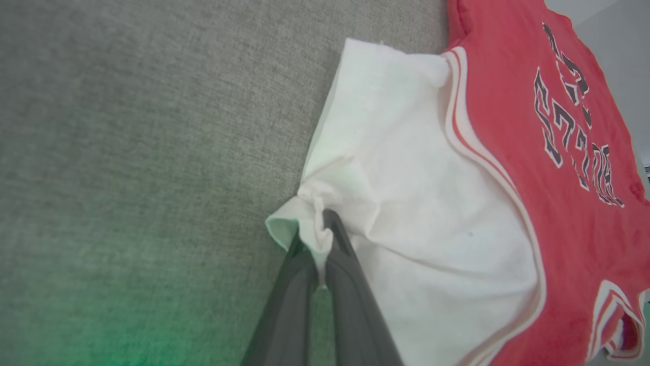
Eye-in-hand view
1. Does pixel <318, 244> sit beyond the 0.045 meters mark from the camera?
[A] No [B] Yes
[B]
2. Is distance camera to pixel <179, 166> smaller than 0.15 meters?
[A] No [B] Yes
[B]
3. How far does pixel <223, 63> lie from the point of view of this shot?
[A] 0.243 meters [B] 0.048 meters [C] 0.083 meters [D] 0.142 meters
[C]
